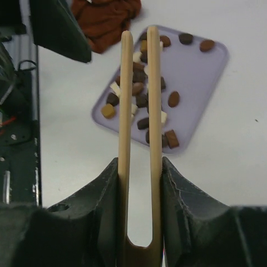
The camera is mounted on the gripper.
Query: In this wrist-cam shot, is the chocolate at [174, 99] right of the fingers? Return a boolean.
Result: True
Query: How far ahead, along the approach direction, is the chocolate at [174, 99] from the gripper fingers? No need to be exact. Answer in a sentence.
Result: In the pointing direction, the distance still to close between the jaws and the chocolate at [174, 99] is 30 cm.
